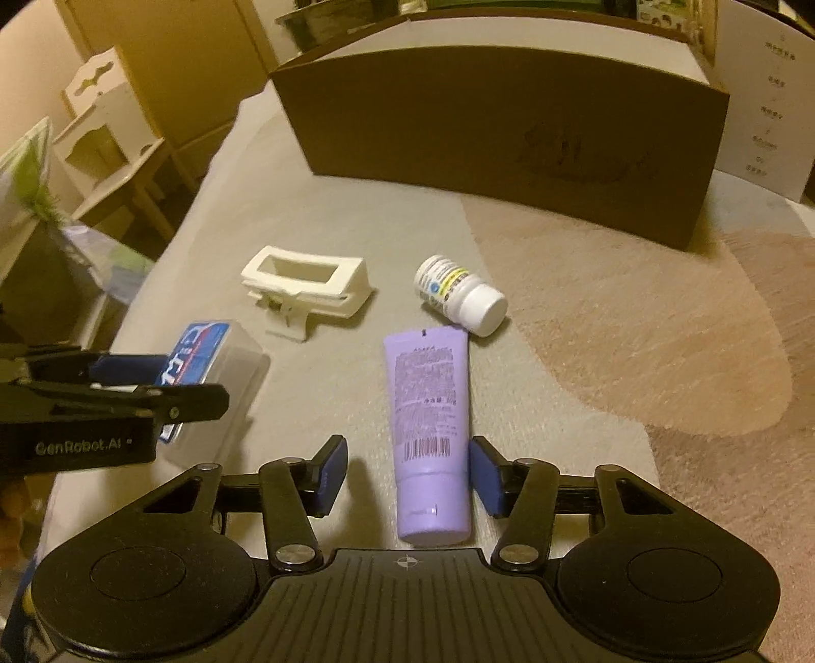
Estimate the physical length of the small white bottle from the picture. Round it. Somewhere around 5 cm.
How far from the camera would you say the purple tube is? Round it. I'd estimate 15 cm.
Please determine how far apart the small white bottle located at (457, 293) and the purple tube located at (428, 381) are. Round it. Roughly 5 cm in a straight line.
